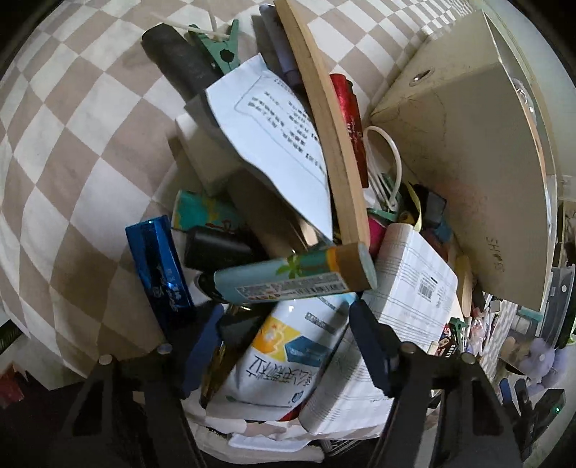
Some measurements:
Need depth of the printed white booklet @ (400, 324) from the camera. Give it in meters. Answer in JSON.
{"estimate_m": 0.122}
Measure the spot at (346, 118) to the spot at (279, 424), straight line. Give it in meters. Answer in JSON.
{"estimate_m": 0.237}
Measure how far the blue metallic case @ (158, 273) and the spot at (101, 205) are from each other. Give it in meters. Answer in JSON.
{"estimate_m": 0.048}
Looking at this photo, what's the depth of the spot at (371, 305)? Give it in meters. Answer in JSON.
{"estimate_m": 0.122}
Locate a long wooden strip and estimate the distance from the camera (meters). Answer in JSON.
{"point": [328, 136], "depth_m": 0.087}
